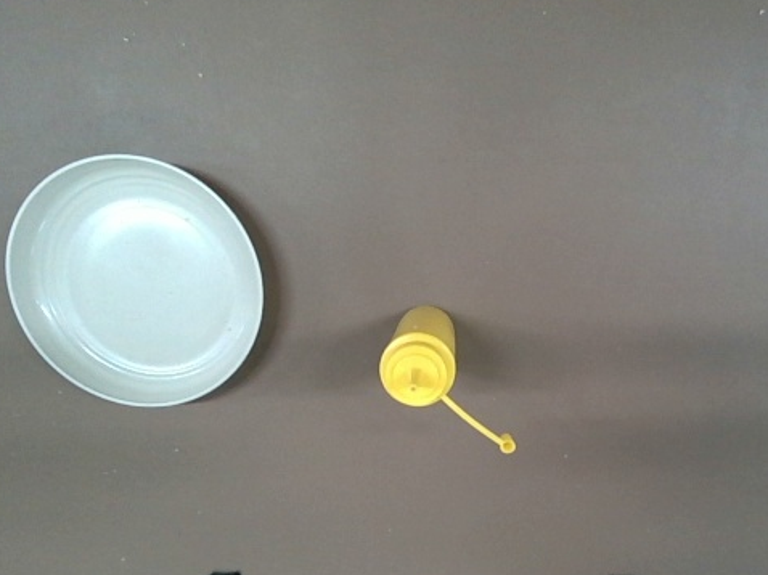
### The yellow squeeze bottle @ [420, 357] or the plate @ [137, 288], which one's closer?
The yellow squeeze bottle.

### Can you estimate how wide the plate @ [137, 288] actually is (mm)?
198 millimeters.

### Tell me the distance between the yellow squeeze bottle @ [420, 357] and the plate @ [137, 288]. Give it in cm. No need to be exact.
28 centimeters.

